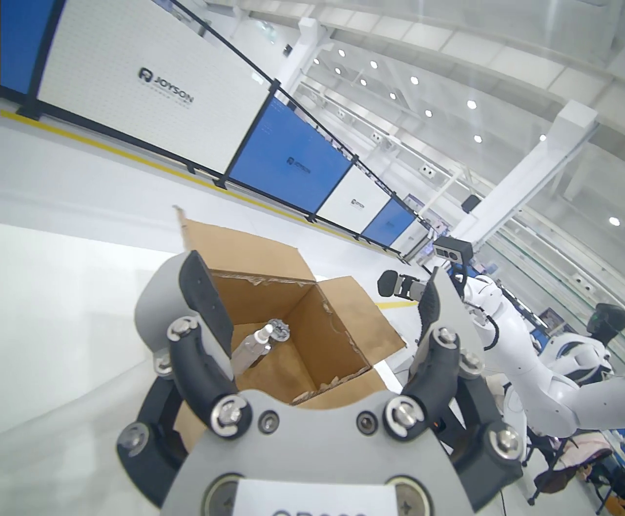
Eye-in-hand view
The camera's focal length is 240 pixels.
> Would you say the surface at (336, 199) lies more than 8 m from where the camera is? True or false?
False.
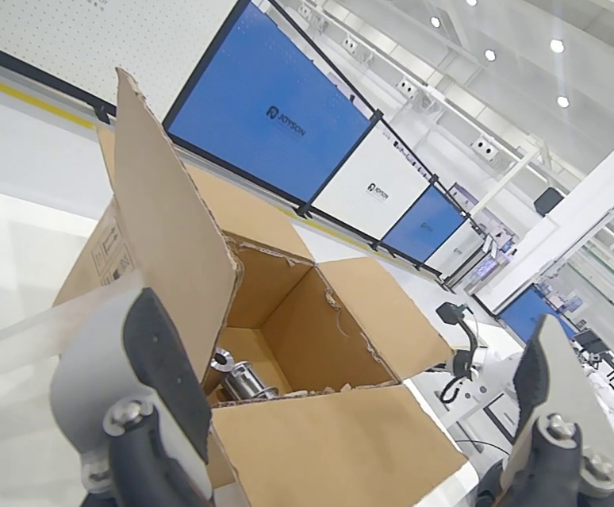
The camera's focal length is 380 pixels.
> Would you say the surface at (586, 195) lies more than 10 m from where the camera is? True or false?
False.
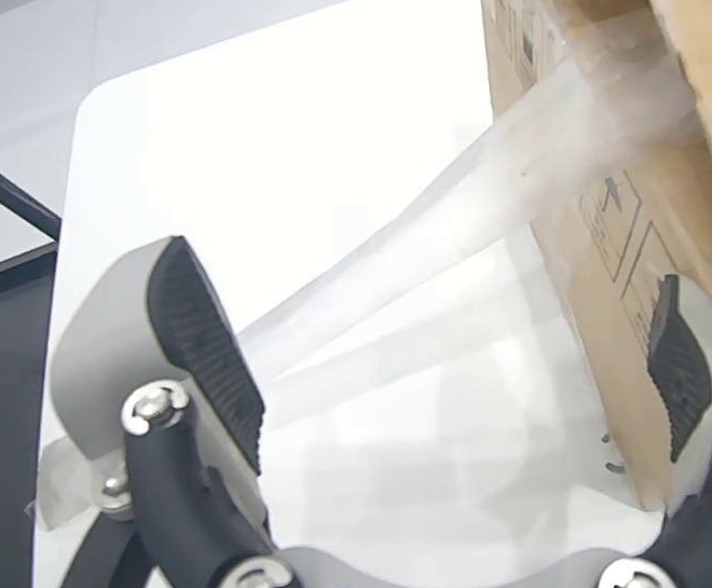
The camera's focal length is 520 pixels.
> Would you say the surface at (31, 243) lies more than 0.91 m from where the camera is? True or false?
True.
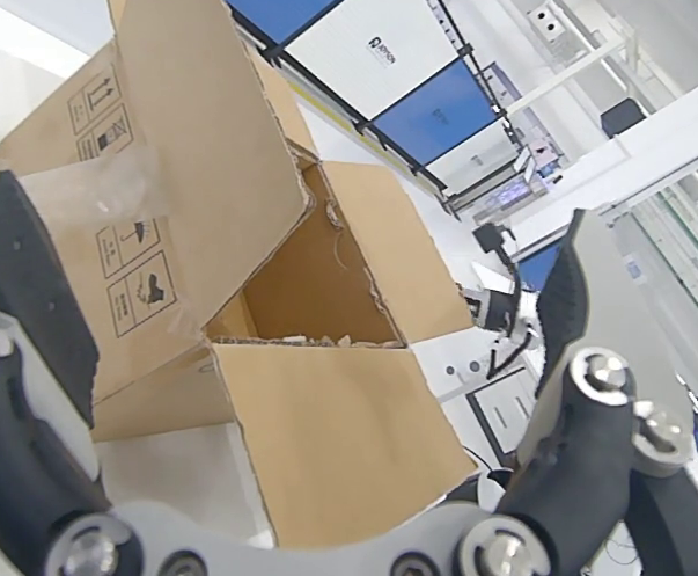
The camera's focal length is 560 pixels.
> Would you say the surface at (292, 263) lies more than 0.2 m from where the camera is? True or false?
True.
